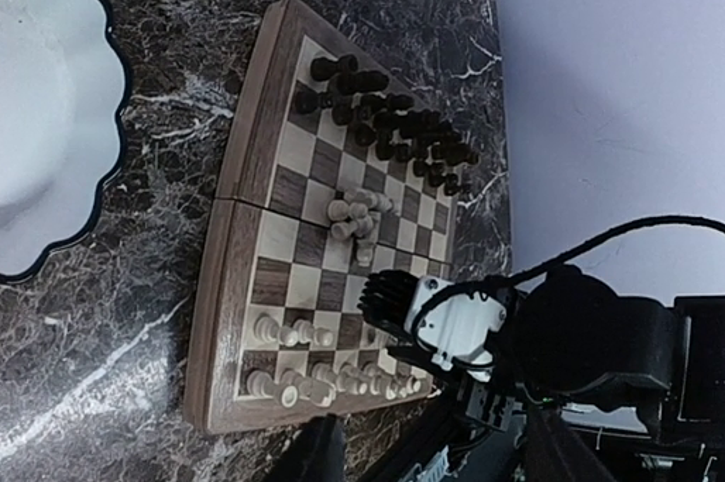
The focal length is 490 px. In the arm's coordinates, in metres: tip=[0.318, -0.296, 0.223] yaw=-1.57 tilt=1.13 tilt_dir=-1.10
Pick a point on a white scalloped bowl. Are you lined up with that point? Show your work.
White scalloped bowl: pixel (55, 72)
Spot straight below the gripper: (62, 295)
Error right in the picture ~ -0.007 m
Error up in the picture ~ 0.108 m
Picture right, in the arm's axes = (cos(yaw), sin(yaw)) = (cos(-1.57), sin(-1.57)) = (0.001, -1.000)
Picture up, in the arm's axes = (-sin(yaw), cos(yaw)) = (1.000, 0.001)
Move = error right * picture right + error up * picture up = -0.007 * (0.001, -1.000) + 0.108 * (1.000, 0.001) = (0.108, 0.007) m
New position = tip + move = (0.318, -0.296) + (0.108, 0.007) = (0.426, -0.289) m
Distance to move = sqrt(0.108**2 + 0.007**2) = 0.108 m
Lined up (within 0.02 m)? 0.108 >= 0.02, so no
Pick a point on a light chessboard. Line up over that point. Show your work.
Light chessboard: pixel (274, 262)
Spot straight below the gripper: (62, 295)
Error right in the picture ~ 0.131 m
Error up in the picture ~ 0.005 m
Picture right, in the arm's axes = (cos(yaw), sin(yaw)) = (cos(-1.57), sin(-1.57)) = (0.001, -1.000)
Picture up, in the arm's axes = (-sin(yaw), cos(yaw)) = (1.000, 0.001)
Move = error right * picture right + error up * picture up = 0.131 * (0.001, -1.000) + 0.005 * (1.000, 0.001) = (0.005, -0.131) m
New position = tip + move = (0.318, -0.296) + (0.005, -0.131) = (0.323, -0.427) m
Distance to move = sqrt(0.005**2 + (-0.131)**2) = 0.131 m
Lined up already (within 0.02 m)? 0.131 >= 0.02, so no
